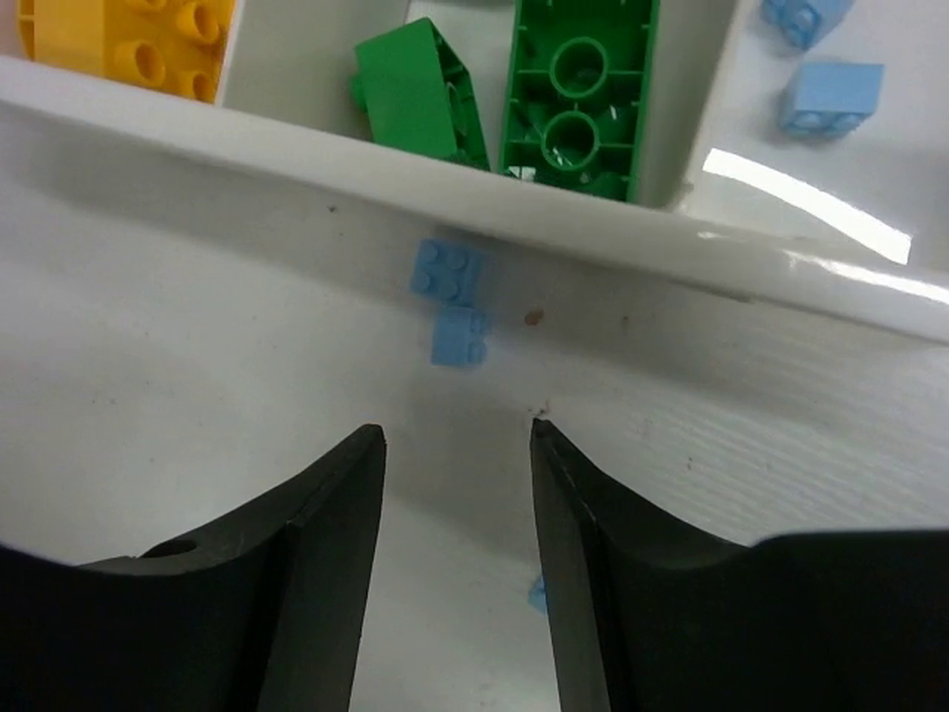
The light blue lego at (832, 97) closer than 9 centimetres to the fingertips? No
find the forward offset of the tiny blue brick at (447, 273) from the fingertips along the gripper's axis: 4.0 centimetres
